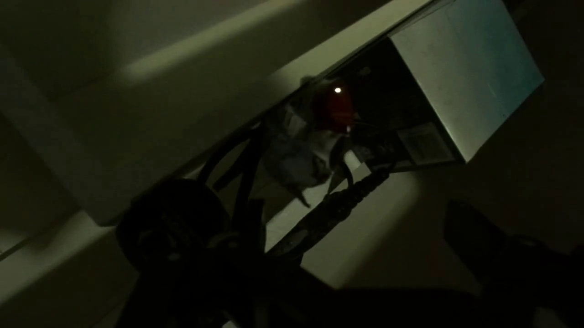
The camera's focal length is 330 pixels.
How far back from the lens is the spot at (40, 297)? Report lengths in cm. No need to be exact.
43 centimetres
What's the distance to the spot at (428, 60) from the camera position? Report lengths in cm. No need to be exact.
23 centimetres
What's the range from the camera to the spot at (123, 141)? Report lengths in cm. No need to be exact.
48 centimetres
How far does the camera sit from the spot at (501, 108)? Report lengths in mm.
261 millimetres
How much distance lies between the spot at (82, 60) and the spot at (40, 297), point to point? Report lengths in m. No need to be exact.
0.31 metres
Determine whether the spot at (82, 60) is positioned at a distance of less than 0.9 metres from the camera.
Yes
